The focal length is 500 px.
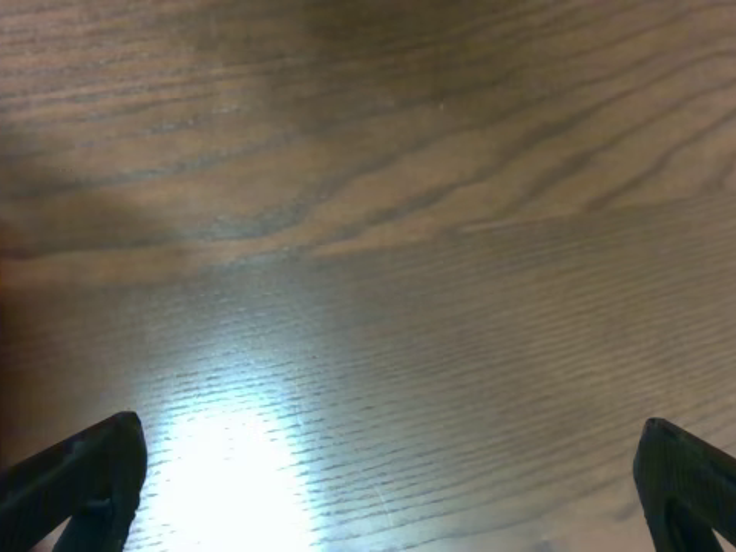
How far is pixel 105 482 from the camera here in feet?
0.277

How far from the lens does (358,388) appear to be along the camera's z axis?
249mm

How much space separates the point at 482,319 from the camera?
0.251 m

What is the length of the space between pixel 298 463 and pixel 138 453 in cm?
16.6

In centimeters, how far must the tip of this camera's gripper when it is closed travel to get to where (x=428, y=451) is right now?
17.5

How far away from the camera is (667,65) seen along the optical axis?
0.243m

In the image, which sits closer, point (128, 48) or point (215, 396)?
point (128, 48)

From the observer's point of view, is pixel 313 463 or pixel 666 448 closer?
pixel 666 448

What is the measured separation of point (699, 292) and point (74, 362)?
1.047 feet

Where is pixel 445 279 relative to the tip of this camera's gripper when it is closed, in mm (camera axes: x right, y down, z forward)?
(35, -33, 151)

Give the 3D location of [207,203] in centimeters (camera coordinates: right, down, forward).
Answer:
(-7.2, -3.3, 22.8)

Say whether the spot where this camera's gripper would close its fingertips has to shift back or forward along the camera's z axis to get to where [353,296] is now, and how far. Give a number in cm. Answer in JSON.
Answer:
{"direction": "forward", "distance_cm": 14.7}

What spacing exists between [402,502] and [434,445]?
35 mm

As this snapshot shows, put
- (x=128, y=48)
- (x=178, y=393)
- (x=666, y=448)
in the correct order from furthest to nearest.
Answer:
(x=178, y=393)
(x=128, y=48)
(x=666, y=448)

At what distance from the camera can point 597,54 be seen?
0.238 meters

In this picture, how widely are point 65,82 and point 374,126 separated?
13.3 cm

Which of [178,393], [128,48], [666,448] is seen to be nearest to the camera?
[666,448]

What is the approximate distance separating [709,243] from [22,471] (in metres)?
0.304

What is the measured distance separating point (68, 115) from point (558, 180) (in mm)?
227

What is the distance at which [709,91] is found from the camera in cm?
24.8

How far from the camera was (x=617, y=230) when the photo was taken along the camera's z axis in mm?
253

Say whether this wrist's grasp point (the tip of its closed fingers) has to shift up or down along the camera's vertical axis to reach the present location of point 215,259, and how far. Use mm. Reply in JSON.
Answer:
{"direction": "up", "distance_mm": 42}

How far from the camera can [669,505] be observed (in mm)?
83

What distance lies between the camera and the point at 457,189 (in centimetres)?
24.0

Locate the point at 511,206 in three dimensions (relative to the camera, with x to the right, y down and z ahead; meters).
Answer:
(0.071, -0.035, 0.244)

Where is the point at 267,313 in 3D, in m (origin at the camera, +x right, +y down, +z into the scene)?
(-0.047, 0.018, 0.238)

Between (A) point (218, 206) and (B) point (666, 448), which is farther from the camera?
(A) point (218, 206)
